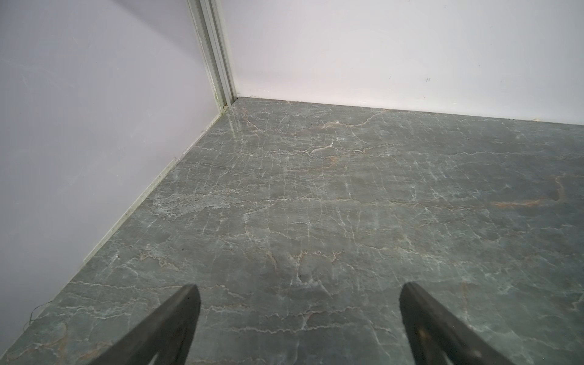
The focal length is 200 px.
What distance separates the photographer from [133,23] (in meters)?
0.271

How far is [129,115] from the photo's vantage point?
27.9 cm

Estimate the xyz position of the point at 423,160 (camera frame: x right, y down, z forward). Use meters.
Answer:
(0.177, -0.025, 0.281)

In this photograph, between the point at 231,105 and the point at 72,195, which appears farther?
the point at 231,105

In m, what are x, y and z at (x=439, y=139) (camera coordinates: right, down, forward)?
(0.219, -0.057, 0.311)

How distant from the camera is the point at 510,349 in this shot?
0.476 feet

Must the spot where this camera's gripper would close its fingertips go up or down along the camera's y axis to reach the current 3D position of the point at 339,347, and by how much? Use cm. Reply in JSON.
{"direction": "down", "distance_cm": 6.5}

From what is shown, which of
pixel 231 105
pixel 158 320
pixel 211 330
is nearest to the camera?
pixel 158 320

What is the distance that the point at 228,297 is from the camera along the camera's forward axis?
17.7 centimetres

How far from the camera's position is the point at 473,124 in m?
0.333

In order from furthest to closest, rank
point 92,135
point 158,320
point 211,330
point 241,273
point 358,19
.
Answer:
point 358,19
point 92,135
point 241,273
point 211,330
point 158,320

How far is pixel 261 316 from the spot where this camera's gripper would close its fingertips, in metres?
0.093

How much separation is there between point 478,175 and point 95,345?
41.6 cm

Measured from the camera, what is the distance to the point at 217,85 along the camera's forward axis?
1.426ft

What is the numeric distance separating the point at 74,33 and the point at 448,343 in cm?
37.5

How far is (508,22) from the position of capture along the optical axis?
301 millimetres

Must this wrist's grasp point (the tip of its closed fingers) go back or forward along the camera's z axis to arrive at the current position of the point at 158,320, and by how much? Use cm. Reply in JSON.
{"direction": "back", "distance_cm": 2.3}

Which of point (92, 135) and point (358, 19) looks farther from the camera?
point (358, 19)

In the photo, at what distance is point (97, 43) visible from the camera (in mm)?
237

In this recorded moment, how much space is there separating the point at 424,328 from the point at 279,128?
31.4 centimetres

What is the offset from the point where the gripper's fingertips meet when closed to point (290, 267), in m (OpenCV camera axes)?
(-0.004, 0.026, 0.096)

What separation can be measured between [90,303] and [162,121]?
0.241 meters

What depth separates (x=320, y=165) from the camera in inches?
11.18

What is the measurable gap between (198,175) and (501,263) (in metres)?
0.341

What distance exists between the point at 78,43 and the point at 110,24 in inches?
1.86

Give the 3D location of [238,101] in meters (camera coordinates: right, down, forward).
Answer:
(-0.118, -0.153, 0.428)

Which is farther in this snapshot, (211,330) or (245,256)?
(245,256)
